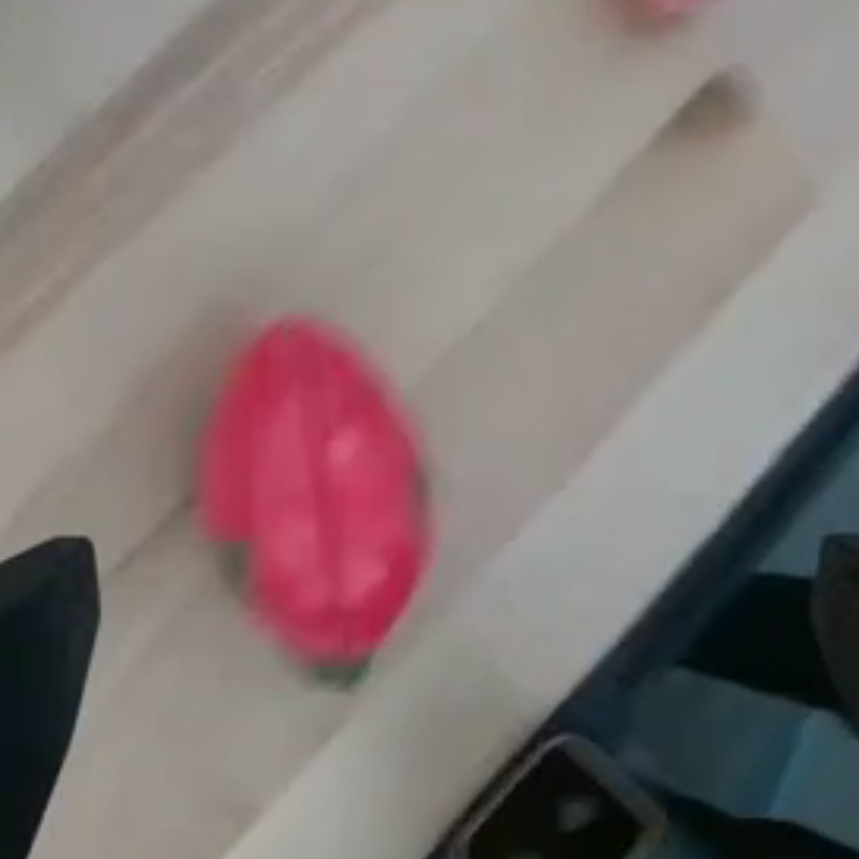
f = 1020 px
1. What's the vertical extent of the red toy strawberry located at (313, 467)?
It stands 4.5 cm high.
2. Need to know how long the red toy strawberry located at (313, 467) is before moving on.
My estimate is 6.1 cm.
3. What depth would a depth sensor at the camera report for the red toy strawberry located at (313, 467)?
Somewhere near 19.2 cm.
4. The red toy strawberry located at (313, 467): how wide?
The red toy strawberry located at (313, 467): about 3.9 cm.
